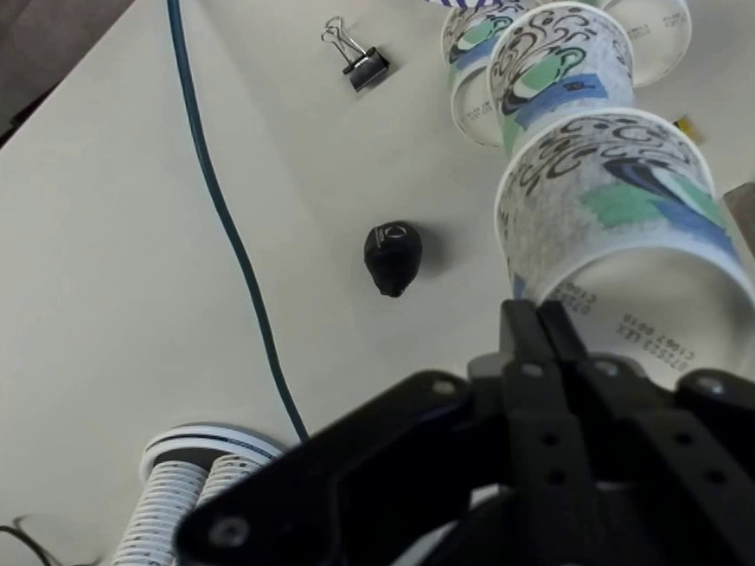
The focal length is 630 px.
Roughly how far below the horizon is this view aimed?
About 48 deg.

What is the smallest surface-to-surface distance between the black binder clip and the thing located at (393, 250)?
About 5.3 inches.

